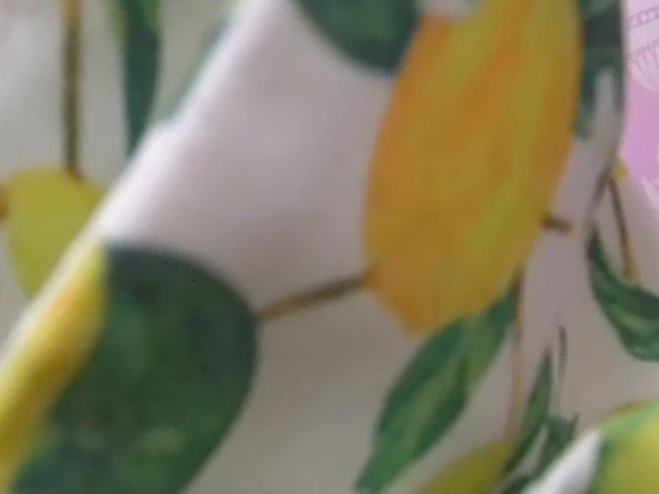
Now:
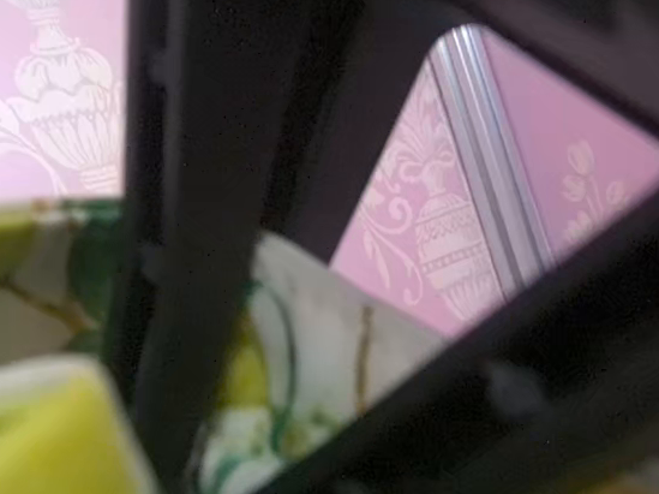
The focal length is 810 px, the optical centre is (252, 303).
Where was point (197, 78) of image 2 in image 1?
moved
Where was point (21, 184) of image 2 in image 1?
out of view
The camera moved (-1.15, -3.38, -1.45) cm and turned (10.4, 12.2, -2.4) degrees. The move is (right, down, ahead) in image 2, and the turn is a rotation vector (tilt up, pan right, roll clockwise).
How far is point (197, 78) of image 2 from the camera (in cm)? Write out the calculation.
Same point in image 1: it moved, so can't triangulate
Depth by eye ≈ 6.0 cm
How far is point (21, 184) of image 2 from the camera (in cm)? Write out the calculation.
Same point in image 1: out of view, so can't triangulate
Depth by eye ≈ 49.2 cm
